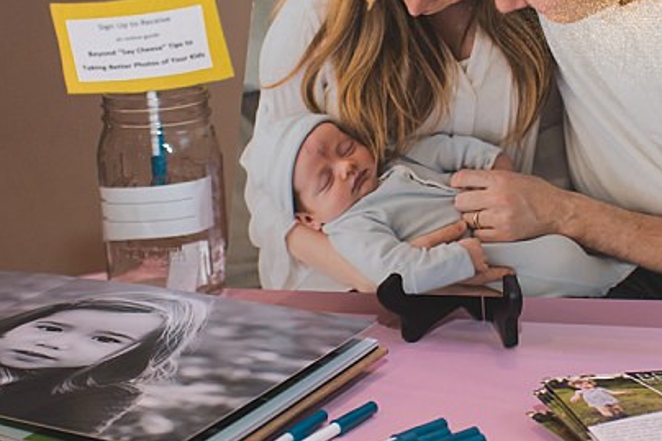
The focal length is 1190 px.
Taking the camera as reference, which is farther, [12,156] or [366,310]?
[12,156]

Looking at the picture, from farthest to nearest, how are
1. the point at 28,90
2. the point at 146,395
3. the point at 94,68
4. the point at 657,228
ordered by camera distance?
the point at 28,90 → the point at 94,68 → the point at 657,228 → the point at 146,395

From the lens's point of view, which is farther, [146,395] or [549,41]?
[549,41]

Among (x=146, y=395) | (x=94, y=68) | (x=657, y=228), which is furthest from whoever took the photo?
(x=94, y=68)

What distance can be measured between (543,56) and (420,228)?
185 millimetres

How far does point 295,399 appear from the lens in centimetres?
86

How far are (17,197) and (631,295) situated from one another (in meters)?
1.73

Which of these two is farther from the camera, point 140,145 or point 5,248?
point 5,248

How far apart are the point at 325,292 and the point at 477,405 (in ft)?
0.82

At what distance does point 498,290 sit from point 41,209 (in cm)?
162

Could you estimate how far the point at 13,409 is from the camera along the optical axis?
0.82 m

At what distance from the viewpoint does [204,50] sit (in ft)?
3.97

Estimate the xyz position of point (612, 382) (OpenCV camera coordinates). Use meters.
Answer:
(0.21, 0.12, 0.86)

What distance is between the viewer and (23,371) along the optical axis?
87cm

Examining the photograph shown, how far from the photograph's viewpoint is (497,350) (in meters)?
1.01

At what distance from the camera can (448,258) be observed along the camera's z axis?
1013 mm

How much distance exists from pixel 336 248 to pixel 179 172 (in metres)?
0.21

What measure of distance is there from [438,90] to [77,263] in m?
1.53

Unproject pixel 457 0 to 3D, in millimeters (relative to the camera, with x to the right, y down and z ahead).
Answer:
(113, -195, 1048)

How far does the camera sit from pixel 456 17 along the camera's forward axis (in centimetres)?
105

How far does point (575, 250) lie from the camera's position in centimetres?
102

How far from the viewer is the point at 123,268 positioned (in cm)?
118

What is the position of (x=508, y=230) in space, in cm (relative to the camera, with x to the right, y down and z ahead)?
(15, 1, 102)
